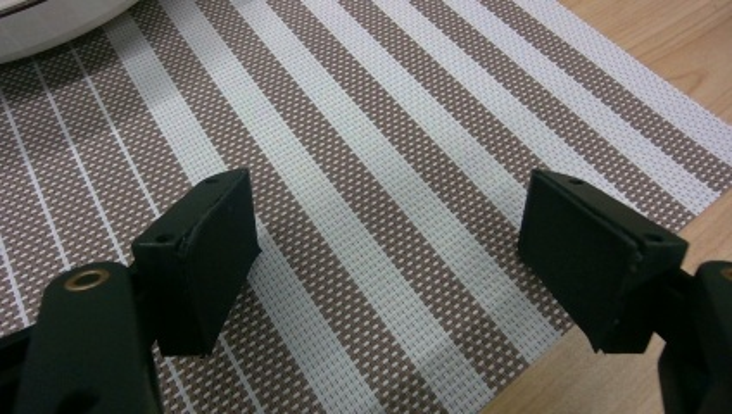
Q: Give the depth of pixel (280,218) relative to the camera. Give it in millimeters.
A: 105 mm
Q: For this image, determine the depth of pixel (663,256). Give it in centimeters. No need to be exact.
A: 6 cm
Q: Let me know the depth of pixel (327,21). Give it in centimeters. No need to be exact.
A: 14 cm
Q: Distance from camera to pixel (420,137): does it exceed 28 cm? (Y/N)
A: N
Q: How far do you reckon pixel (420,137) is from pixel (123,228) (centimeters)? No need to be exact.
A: 9 cm
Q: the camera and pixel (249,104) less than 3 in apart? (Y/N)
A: N
